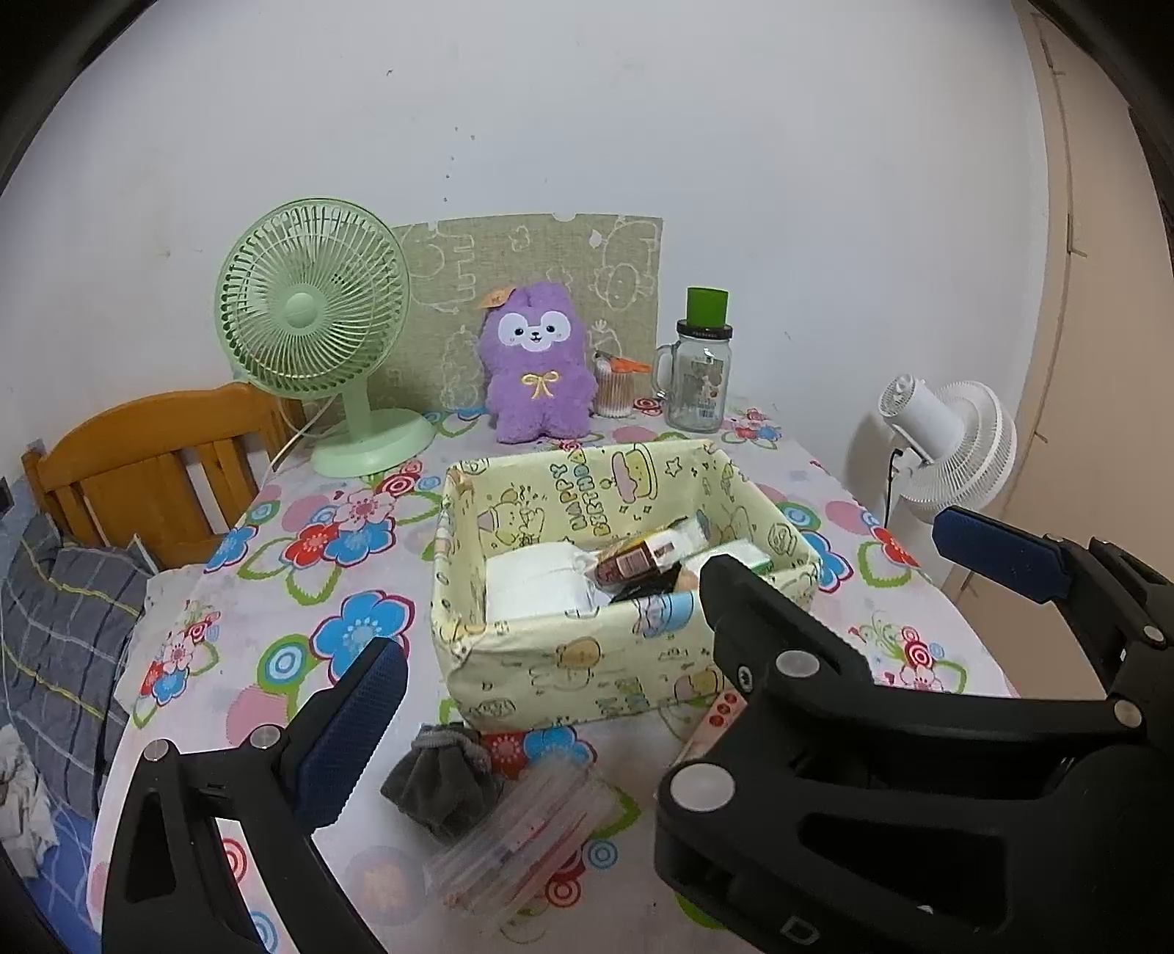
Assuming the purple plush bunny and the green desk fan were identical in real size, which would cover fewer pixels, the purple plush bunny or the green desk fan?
the purple plush bunny
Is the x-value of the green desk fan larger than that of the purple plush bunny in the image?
no
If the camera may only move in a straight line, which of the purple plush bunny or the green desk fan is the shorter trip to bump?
the green desk fan
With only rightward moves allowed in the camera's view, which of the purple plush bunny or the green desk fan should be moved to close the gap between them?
the green desk fan
